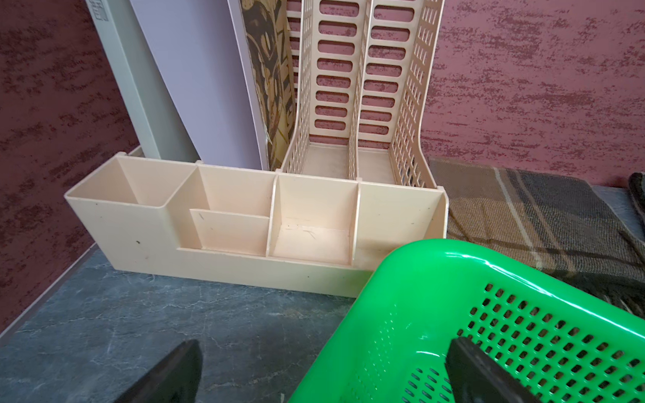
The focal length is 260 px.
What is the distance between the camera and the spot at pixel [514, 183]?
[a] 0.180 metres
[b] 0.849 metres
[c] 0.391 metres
c

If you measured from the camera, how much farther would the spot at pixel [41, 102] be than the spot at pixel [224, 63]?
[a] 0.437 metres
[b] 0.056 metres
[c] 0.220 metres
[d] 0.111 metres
b

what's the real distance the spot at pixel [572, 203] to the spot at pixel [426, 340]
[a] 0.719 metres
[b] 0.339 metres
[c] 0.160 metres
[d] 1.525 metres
b

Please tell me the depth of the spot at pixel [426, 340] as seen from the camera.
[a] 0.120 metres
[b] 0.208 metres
b

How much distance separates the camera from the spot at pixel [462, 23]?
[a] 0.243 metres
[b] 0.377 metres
b

